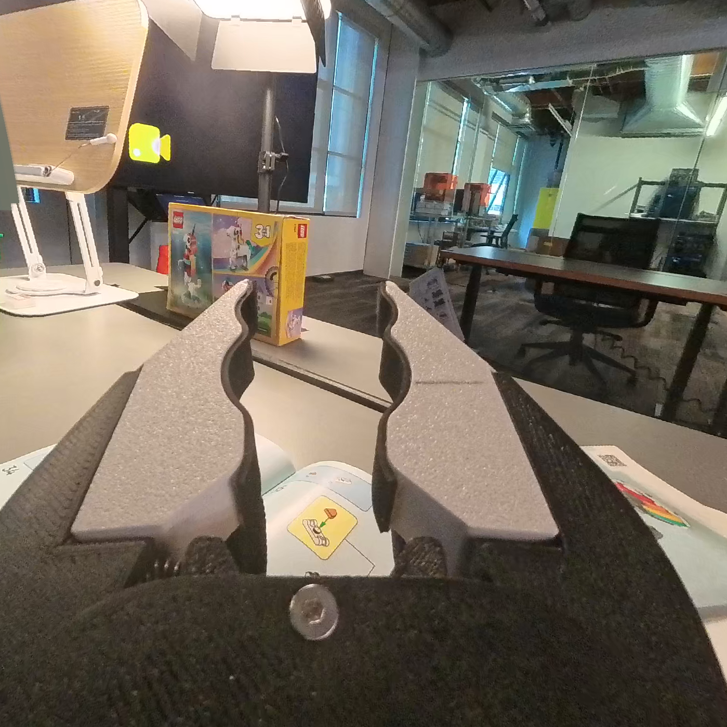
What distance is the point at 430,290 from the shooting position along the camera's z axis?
244.5 centimetres

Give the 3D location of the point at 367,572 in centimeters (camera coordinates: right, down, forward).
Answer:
(-0.1, 8.5, 18.6)

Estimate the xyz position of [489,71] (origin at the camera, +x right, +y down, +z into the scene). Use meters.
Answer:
(1.319, -3.160, 4.381)

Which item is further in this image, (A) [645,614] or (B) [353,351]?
(B) [353,351]

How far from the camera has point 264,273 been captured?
442 mm

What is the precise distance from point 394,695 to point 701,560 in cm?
25.1

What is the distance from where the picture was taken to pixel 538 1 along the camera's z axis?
11.680ft

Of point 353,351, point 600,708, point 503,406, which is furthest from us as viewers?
point 353,351

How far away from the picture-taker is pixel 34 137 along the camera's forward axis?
1.521 feet

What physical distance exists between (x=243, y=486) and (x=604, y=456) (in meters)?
0.318

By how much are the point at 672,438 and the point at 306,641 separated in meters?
0.416

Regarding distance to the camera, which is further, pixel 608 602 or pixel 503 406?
pixel 503 406

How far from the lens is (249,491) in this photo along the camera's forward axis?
3.02 inches

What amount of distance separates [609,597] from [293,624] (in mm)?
41

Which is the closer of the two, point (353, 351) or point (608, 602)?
point (608, 602)

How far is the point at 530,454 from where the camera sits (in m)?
0.080

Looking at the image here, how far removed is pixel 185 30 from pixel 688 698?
31.71 inches

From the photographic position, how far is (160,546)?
0.207ft

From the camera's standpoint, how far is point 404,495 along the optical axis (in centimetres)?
7.4

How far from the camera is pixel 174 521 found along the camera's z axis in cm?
6.4

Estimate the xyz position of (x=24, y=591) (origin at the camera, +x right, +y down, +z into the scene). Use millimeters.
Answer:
(-46, 30, 54)

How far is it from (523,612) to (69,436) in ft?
0.254

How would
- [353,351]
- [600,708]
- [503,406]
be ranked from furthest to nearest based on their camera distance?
[353,351], [503,406], [600,708]
